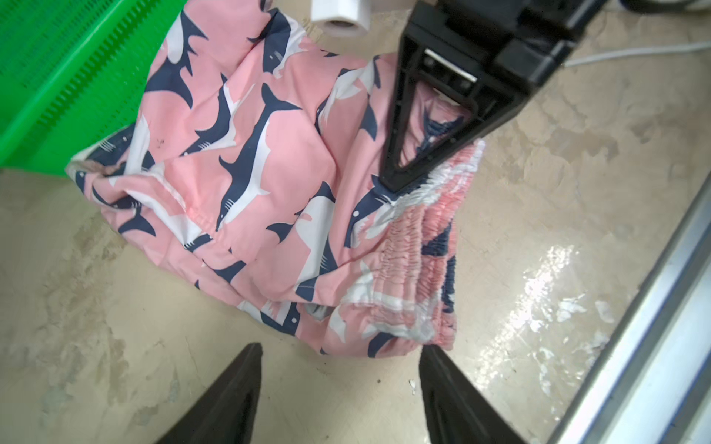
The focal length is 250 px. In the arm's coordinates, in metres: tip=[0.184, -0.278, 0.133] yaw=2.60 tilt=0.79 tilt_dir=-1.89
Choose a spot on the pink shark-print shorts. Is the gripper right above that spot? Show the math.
Pink shark-print shorts: at (235, 184)
Where the gripper would land: (366, 337)
Error right in the picture ≈ -0.136 m
Error up in the picture ≈ 0.123 m
Picture right, in the arm's axes = (cos(yaw), sin(yaw)) = (cos(2.60), sin(2.60)) = (-0.857, 0.516)
Picture up, in the arm's axes = (-sin(yaw), cos(yaw)) = (-0.516, -0.857)
Move = error right × picture right + error up × picture up = -0.136 × (-0.857, 0.516) + 0.123 × (-0.516, -0.857) = (0.053, -0.176) m
Target = tip + move = (0.184, -0.278) + (0.053, -0.176) = (0.237, -0.454) m
Length of the move = √(0.053² + (-0.176)²) = 0.184 m
Lined up (within 0.02 m)? 0.184 ≥ 0.02, so no
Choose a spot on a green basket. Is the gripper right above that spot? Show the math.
Green basket: at (77, 48)
Where the gripper would land: (366, 337)
Error right in the picture ≈ -0.267 m
Error up in the picture ≈ 0.234 m
Picture right, in the arm's axes = (cos(yaw), sin(yaw)) = (cos(2.60), sin(2.60)) = (-0.857, 0.516)
Picture up, in the arm's axes = (-sin(yaw), cos(yaw)) = (-0.516, -0.857)
Move = error right × picture right + error up × picture up = -0.267 × (-0.857, 0.516) + 0.234 × (-0.516, -0.857) = (0.108, -0.338) m
Target = tip + move = (0.184, -0.278) + (0.108, -0.338) = (0.292, -0.616) m
Length of the move = √(0.108² + (-0.338)²) = 0.355 m
Lined up (within 0.02 m)? 0.355 ≥ 0.02, so no
